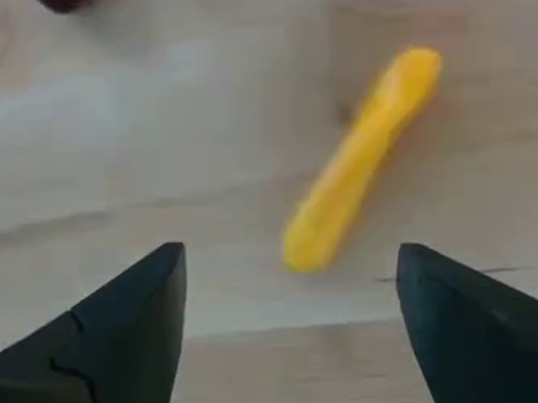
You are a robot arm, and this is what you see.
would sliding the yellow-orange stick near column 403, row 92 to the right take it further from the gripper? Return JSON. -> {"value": true}
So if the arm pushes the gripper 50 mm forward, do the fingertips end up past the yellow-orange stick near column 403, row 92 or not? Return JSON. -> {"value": true}
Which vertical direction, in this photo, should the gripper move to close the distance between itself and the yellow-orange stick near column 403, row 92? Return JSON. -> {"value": "up"}
